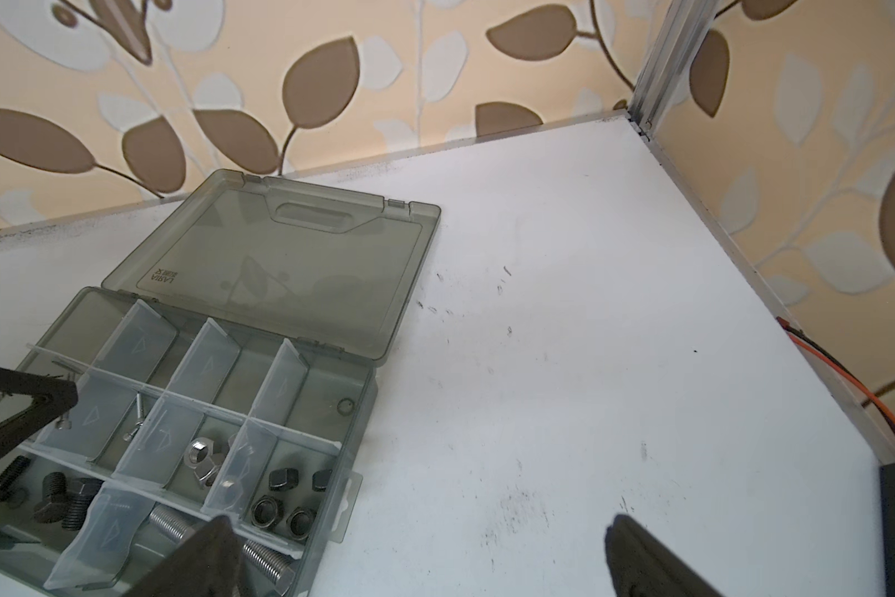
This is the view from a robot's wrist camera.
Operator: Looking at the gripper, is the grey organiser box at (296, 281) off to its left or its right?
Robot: Left, as far as I can tell.
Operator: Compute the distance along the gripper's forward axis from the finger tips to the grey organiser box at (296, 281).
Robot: 31.1 cm or so.
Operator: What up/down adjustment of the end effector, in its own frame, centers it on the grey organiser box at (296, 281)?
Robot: Go 5.3 cm down.
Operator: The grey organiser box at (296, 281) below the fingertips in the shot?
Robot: No.
